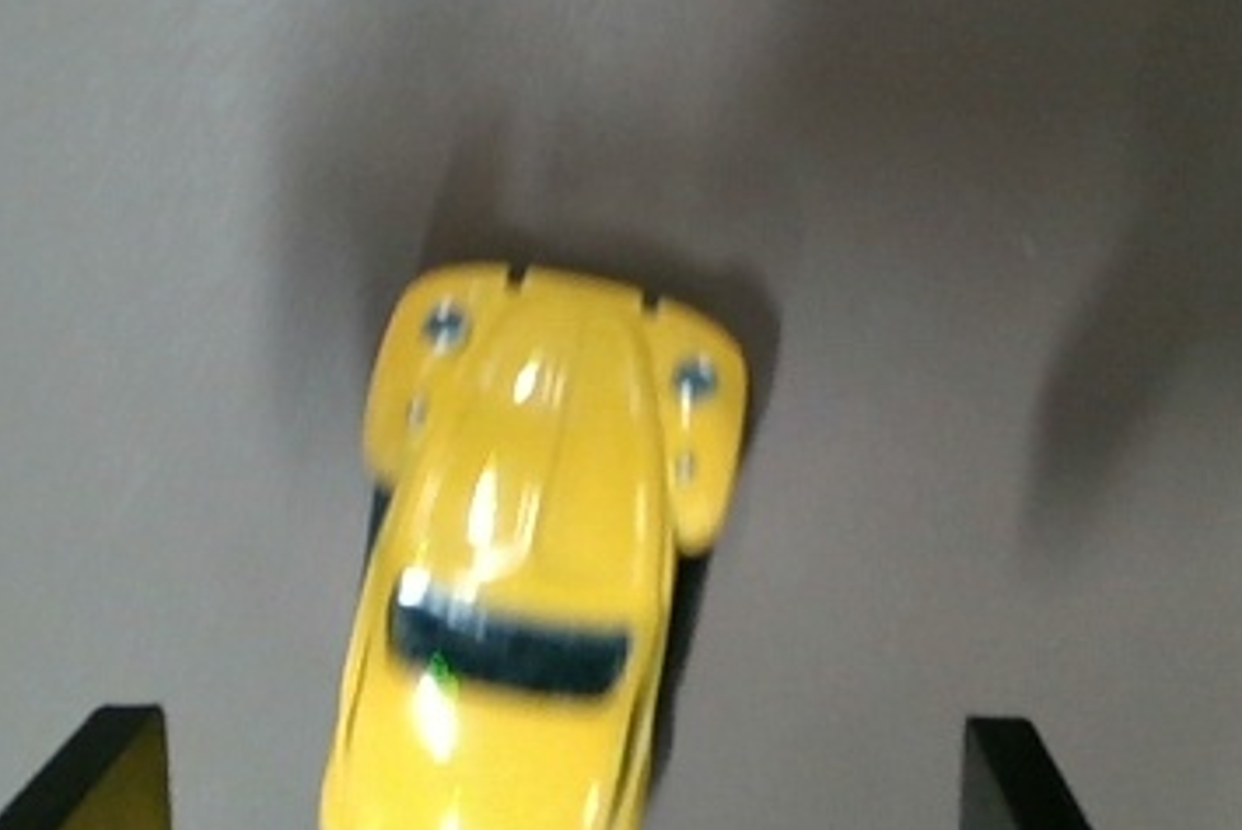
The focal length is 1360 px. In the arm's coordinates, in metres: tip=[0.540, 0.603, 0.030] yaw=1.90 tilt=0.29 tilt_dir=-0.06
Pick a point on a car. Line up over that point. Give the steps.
Car: pixel (512, 597)
Spot straight below the gripper: (577, 743)
Offset right in the picture ≈ -0.008 m
Offset up in the picture ≈ 0.021 m
Picture right, in the arm's axes = (cos(yaw), sin(yaw)) = (cos(1.90), sin(1.90)) = (-0.323, 0.946)
Picture up, in the arm's axes = (-sin(yaw), cos(yaw)) = (-0.946, -0.323)
Move = offset right × picture right + offset up × picture up = -0.008 × (-0.323, 0.946) + 0.021 × (-0.946, -0.323) = (-0.017, -0.014) m
Goal = tip + move = (0.540, 0.603) + (-0.017, -0.014) = (0.523, 0.589) m
Length of the move = √((-0.017)² + (-0.014)²) = 0.022 m
Lined up already (within 0.02 m)? 0.022 ≥ 0.02, so no
